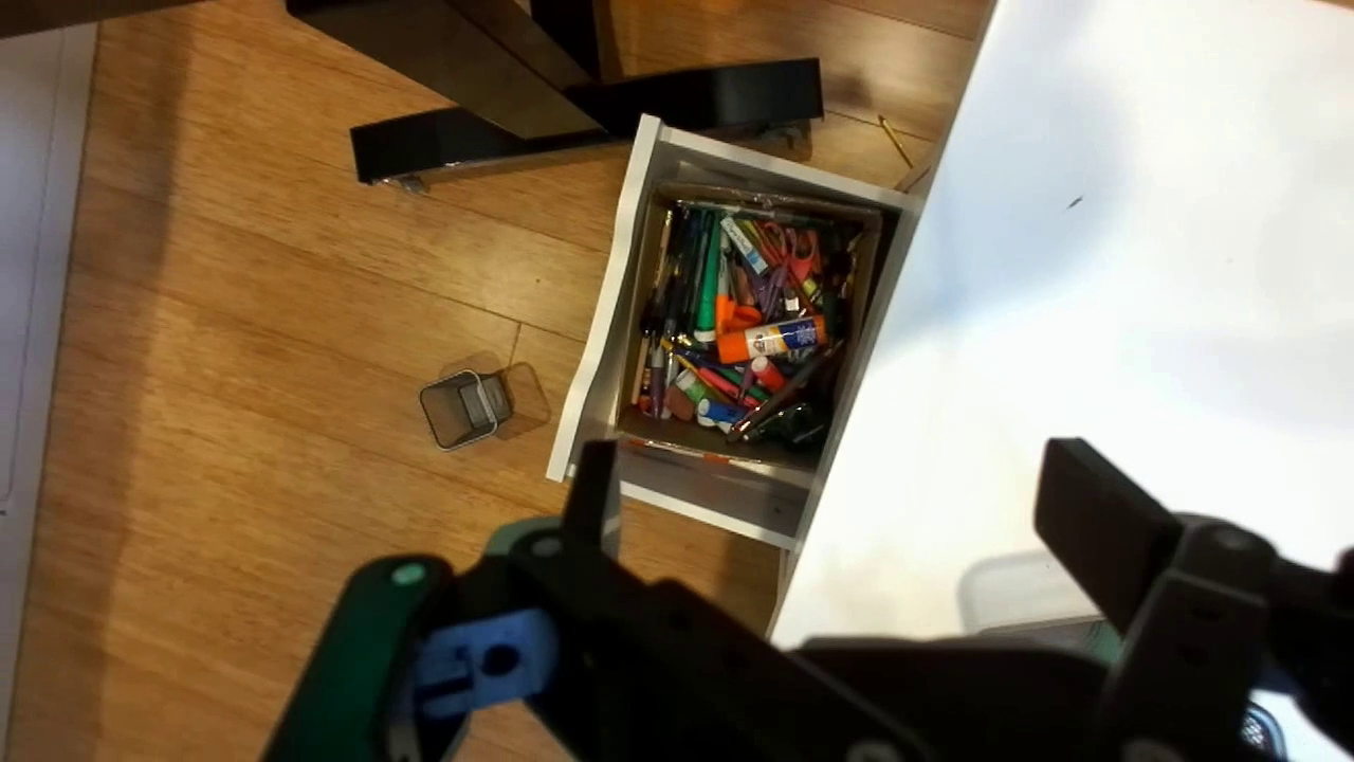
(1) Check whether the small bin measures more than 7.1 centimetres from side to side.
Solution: yes
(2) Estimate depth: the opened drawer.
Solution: 69.4 centimetres
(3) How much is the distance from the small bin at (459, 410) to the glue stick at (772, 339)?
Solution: 60.5 centimetres
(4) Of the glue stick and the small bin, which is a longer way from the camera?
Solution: the small bin
